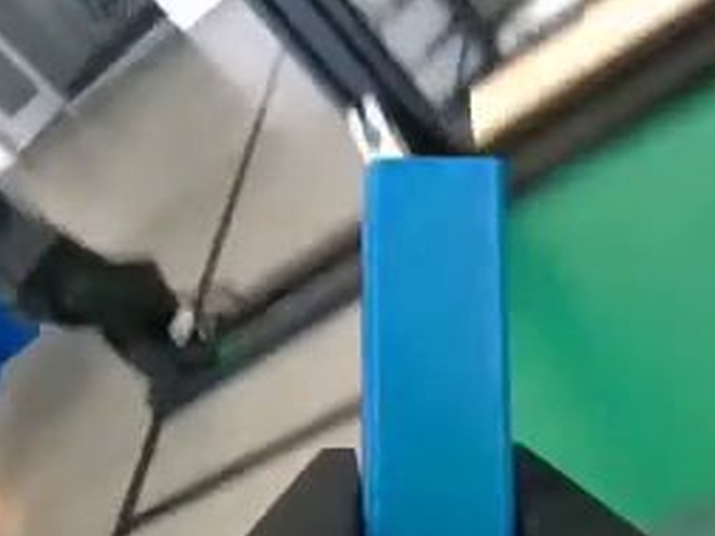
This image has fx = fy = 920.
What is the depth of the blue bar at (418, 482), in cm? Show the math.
Real size ≈ 1.4 cm
Edge pixels: (360, 483), (514, 481)
Size in pixels = √((514 − 360)² + (483 − 481)²) = 154 px
Distance = focal length × real size / size in pixels = 920 × 1.4 / 154 = 8.4 cm
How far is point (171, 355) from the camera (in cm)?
64.3
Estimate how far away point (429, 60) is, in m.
0.514
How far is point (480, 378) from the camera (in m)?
0.088
